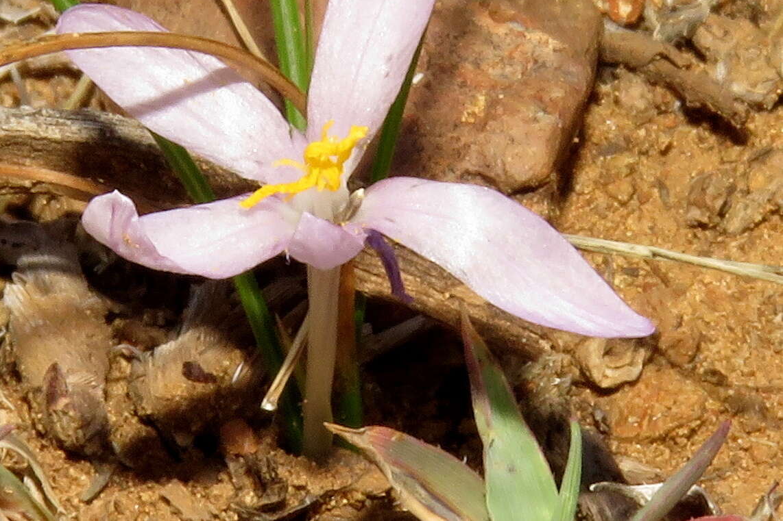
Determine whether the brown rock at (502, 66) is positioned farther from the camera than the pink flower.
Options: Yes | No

Yes

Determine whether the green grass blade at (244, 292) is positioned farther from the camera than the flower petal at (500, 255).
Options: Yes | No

Yes

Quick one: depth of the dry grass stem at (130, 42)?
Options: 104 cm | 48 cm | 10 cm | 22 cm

10 cm

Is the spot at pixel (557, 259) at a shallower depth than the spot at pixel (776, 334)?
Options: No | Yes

Yes

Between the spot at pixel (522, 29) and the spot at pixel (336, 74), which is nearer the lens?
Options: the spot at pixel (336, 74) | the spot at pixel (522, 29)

the spot at pixel (336, 74)

